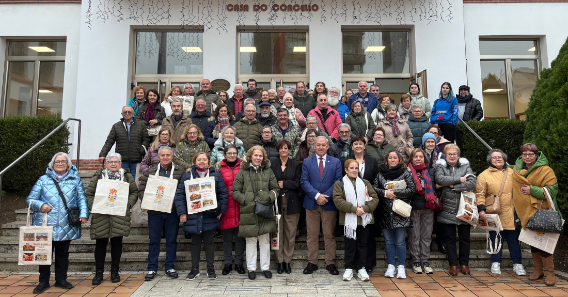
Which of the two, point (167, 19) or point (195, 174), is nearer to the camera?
point (195, 174)

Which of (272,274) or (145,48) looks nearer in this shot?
(272,274)

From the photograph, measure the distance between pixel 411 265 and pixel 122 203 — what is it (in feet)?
13.9

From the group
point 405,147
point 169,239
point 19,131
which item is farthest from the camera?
point 19,131

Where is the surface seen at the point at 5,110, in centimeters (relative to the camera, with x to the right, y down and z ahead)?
(-787, -108, 1060)

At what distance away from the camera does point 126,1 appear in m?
10.1

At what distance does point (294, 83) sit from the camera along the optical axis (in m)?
10.5

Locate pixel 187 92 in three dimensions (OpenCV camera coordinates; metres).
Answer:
(-2.04, -1.19, 7.93)

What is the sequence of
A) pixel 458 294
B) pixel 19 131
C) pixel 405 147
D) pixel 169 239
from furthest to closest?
pixel 19 131, pixel 405 147, pixel 169 239, pixel 458 294

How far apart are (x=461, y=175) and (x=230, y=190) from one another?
3367 millimetres

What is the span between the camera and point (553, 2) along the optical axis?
10469 mm

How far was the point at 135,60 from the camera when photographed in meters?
10.4

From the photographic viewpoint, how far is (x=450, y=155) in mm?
5477

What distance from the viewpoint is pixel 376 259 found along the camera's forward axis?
18.5ft

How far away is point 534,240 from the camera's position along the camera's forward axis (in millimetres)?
4957

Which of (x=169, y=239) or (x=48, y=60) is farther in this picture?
(x=48, y=60)

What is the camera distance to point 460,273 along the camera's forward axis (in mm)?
5402

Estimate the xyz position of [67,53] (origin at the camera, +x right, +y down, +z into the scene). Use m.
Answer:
(-5.92, -2.58, 10.26)

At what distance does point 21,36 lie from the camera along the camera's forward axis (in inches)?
412

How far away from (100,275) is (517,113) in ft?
36.9

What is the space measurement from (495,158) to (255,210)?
3.59 meters

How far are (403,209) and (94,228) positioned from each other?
414 cm

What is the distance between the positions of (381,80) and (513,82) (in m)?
3.96
